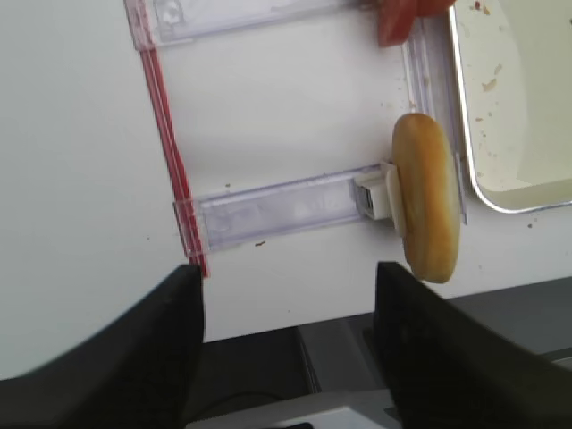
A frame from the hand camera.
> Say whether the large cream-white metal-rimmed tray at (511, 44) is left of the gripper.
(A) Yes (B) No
(B)
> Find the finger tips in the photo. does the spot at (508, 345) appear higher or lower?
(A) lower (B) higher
(A)
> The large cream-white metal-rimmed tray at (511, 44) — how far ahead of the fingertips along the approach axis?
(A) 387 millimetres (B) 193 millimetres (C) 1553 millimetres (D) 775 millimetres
(B)
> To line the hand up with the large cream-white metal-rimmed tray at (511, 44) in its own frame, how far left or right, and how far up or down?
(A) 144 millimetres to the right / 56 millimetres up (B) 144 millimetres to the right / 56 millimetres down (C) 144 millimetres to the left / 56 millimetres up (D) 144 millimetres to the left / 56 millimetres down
(A)
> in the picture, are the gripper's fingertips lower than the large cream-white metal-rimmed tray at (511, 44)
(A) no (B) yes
(B)
